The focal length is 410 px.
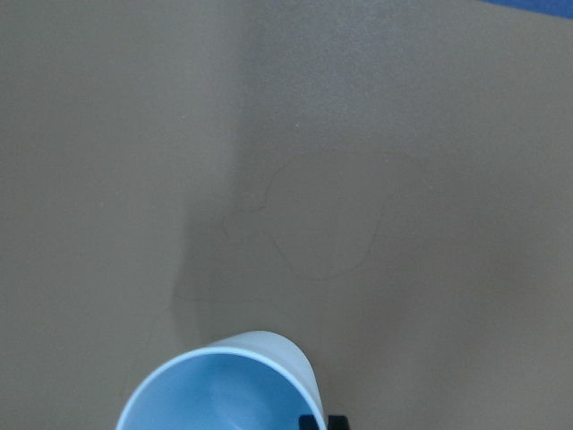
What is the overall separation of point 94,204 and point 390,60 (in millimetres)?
172

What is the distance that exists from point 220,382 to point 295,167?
0.386ft

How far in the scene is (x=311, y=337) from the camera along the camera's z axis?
0.718 ft

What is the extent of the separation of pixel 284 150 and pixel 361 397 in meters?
0.14

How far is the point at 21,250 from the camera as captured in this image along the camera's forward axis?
22.1 cm

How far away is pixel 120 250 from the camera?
0.22 m

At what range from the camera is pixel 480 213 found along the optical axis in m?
0.21

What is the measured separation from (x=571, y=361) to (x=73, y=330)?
265mm

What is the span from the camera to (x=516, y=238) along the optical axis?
0.703 ft

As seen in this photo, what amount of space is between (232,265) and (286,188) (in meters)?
0.05

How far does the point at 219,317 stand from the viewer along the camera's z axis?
22.0 centimetres

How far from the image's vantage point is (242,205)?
217mm

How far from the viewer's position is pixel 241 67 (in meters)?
0.21

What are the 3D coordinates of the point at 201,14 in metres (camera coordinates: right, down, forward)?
(-0.044, -0.103, 0.213)

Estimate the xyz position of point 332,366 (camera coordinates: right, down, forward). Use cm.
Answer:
(2.4, 8.1, 21.9)

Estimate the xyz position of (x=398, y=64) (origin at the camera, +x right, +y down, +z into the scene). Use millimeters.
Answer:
(58, -76, 212)

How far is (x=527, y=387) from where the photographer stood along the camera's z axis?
0.22 m

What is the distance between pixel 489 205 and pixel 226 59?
15.6cm
